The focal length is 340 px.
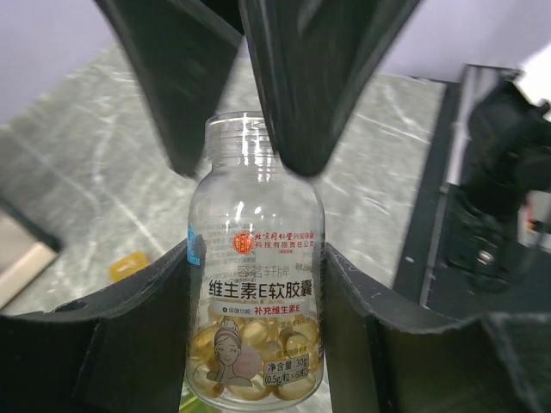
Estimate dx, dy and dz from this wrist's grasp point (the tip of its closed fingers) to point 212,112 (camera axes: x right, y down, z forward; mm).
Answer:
(-24, -64, 11)

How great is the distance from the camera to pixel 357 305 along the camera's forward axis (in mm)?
80

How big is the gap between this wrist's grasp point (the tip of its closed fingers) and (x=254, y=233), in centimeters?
4.9

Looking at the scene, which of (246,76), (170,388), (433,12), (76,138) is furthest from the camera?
(246,76)

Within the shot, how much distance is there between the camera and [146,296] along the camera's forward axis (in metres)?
0.085

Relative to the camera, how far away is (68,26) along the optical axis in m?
0.662

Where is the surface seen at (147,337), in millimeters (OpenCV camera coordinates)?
(-32, 33, 85)

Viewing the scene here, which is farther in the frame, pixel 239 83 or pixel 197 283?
pixel 239 83

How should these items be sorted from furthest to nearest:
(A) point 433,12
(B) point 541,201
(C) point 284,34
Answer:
(A) point 433,12
(B) point 541,201
(C) point 284,34

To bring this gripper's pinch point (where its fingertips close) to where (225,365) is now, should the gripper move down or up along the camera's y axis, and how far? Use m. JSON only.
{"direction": "down", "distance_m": 0.030}

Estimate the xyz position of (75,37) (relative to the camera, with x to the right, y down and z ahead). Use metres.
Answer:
(-0.407, -0.350, 0.681)

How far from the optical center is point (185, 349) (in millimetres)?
119

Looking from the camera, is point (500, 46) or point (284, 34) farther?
point (500, 46)

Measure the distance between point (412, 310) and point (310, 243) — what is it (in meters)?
0.040

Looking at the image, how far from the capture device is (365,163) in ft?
1.514

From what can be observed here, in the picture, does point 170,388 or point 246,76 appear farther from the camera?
point 246,76

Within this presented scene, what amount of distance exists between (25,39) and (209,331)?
74.5cm

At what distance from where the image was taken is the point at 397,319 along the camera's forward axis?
0.221 ft

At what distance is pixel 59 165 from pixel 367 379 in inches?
23.09

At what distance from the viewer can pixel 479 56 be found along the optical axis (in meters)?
0.546

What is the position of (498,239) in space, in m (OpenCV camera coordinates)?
(0.245, 0.034, 0.365)

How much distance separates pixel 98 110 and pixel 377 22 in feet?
2.072

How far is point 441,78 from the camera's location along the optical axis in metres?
0.595

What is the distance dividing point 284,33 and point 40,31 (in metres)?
0.759

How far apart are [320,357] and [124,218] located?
399 millimetres

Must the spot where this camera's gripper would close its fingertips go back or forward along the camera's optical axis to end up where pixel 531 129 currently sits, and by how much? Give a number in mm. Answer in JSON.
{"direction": "forward", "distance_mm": 123}

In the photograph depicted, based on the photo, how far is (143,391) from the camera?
83mm
